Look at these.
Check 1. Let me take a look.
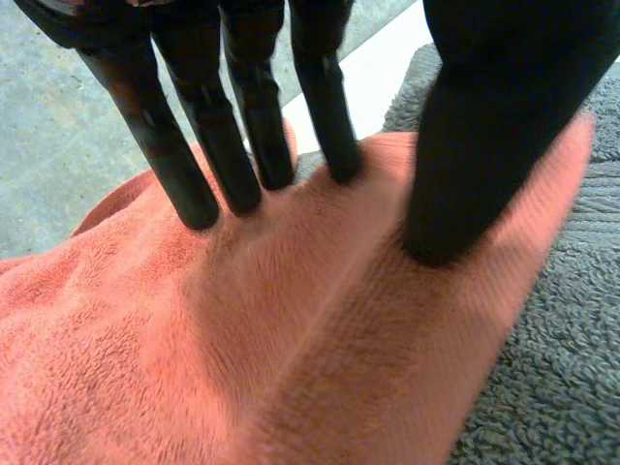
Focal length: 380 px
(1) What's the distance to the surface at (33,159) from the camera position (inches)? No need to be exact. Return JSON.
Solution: {"value_in": 17}
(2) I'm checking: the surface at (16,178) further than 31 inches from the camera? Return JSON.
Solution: {"value": false}
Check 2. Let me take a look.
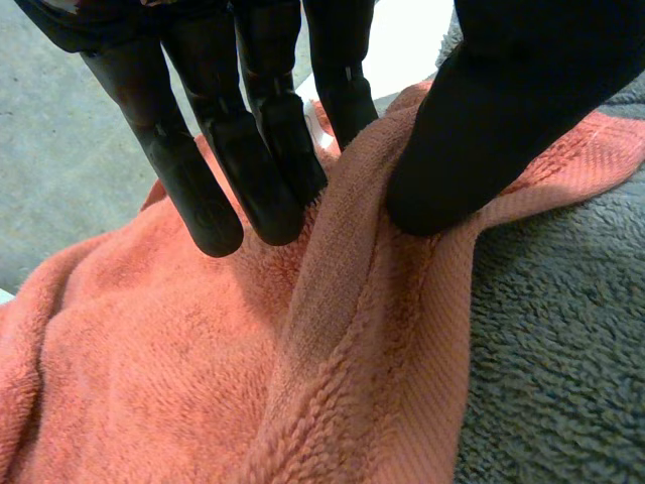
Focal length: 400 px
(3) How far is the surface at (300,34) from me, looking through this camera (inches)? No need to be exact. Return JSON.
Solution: {"value_in": 20}
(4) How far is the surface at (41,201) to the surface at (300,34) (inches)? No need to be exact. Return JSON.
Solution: {"value_in": 15}
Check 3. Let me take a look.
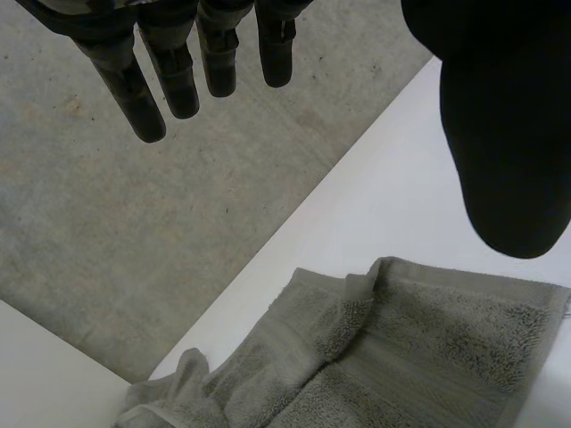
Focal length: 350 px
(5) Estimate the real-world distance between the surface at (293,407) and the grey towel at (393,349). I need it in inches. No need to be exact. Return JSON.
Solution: {"value_in": 4}
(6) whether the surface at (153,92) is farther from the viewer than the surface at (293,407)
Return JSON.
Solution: {"value": true}
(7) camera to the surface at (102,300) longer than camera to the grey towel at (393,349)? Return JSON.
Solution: {"value": true}
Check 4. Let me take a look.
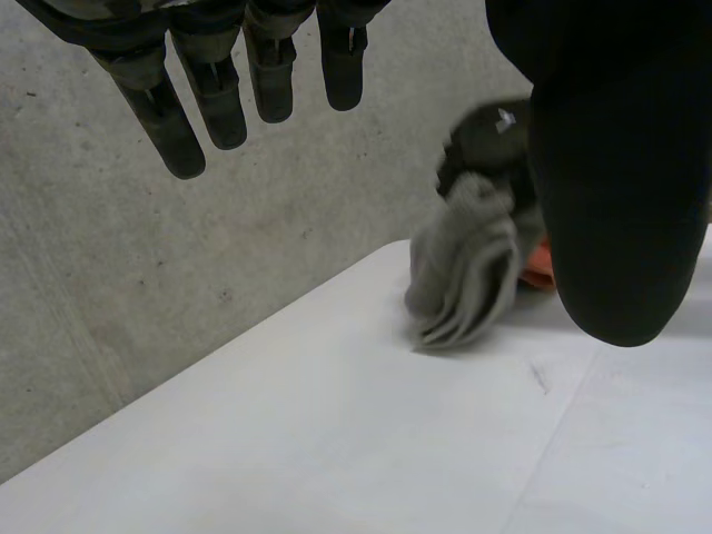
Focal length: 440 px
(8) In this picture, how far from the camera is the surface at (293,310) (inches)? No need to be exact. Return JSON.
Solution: {"value_in": 31}
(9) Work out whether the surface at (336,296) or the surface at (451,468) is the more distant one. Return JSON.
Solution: {"value": "surface at (336,296)"}
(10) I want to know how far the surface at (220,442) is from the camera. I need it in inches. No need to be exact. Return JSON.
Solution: {"value_in": 18}
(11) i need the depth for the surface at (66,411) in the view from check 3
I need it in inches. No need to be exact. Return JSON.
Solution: {"value_in": 19}
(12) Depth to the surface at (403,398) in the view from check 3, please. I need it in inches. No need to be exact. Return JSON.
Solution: {"value_in": 9}
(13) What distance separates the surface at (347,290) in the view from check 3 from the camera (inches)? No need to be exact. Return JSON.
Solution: {"value_in": 12}
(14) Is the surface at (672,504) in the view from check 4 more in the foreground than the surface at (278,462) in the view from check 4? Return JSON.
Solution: {"value": true}
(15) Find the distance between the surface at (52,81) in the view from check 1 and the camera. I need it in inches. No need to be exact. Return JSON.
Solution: {"value_in": 17}
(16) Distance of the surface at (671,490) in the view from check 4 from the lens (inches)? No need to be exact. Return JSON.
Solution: {"value_in": 11}
